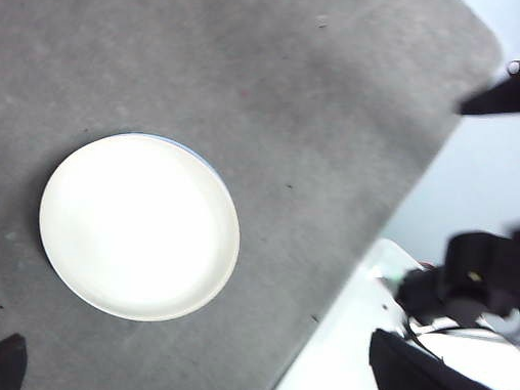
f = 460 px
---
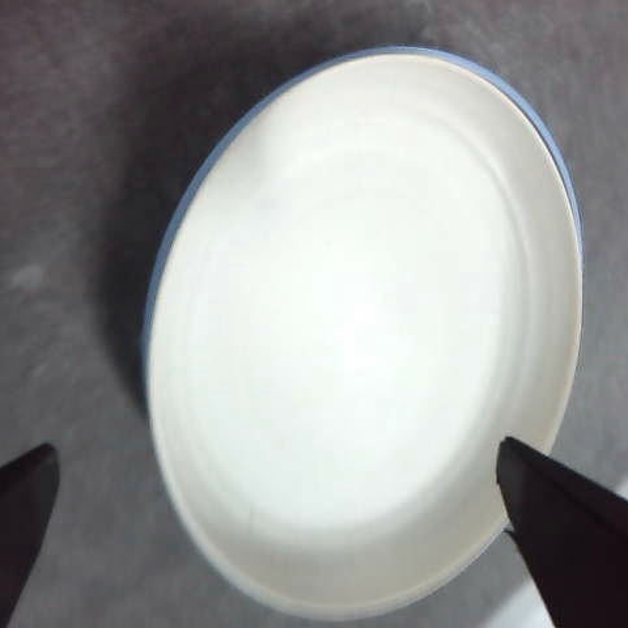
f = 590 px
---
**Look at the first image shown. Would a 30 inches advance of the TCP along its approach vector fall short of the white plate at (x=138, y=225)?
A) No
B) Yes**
A) No

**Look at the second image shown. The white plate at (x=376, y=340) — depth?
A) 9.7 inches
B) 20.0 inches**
A) 9.7 inches

